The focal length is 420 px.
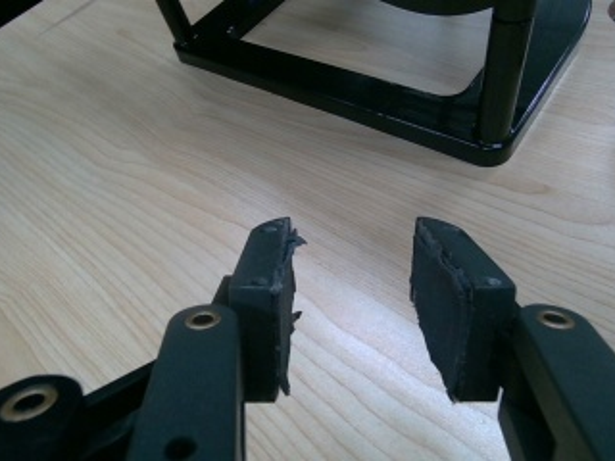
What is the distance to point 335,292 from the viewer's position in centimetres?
19.6

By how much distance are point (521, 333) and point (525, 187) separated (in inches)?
6.24

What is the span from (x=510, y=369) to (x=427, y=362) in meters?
0.102

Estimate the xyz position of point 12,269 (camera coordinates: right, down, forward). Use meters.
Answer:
(-0.176, 0.024, 0.253)

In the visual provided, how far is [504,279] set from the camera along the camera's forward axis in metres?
0.073

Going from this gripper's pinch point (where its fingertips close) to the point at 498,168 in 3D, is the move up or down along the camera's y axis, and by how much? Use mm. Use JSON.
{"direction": "up", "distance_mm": 39}

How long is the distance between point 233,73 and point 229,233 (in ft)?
0.450

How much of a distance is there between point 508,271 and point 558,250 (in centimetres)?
2.5

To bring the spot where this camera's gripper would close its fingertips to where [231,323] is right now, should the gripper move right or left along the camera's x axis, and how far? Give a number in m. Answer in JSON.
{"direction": "left", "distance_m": 0.025}

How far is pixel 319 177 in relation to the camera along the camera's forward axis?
237mm

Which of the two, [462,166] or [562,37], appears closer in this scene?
[462,166]

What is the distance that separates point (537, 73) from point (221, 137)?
192 mm

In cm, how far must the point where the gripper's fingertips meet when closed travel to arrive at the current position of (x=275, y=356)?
4.4

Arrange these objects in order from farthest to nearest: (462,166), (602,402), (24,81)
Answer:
(24,81), (462,166), (602,402)

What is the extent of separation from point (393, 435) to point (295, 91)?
0.686 feet

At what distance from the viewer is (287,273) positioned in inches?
3.34

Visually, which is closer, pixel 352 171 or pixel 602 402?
pixel 602 402

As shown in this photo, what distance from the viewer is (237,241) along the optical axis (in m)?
0.226

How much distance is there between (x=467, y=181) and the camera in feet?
0.700

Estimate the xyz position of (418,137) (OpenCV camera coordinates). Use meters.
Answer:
(0.062, -0.052, 0.231)

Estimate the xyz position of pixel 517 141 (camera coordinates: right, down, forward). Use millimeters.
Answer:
(109, -46, 212)

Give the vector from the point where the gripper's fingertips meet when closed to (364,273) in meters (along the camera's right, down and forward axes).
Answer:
(0.015, 0.014, 0.086)

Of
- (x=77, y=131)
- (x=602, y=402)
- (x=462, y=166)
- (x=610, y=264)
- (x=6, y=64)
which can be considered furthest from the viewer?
(x=6, y=64)

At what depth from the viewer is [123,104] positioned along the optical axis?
1.064 ft

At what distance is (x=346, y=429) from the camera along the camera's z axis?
163mm

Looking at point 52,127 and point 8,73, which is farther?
point 8,73

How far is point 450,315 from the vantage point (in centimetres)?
8.1
